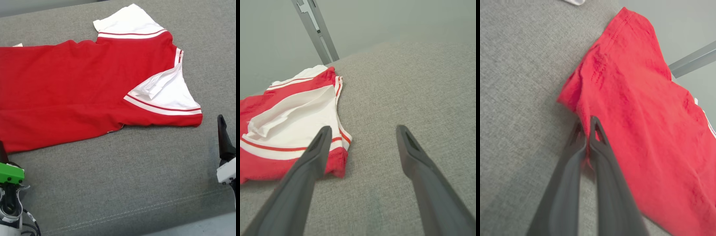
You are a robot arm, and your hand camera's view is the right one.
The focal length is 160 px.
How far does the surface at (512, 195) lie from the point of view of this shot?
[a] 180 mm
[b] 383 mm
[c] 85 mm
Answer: [c]
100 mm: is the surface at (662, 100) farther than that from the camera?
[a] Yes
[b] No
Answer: [a]
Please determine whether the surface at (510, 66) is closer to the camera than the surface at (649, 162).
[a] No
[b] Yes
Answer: [b]
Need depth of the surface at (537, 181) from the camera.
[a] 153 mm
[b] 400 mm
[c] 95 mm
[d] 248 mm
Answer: [c]
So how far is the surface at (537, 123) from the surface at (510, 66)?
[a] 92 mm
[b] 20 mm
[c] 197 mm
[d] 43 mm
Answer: [d]
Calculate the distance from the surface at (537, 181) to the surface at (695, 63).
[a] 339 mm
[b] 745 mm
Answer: [b]
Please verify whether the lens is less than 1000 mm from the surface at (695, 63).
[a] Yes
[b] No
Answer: [a]
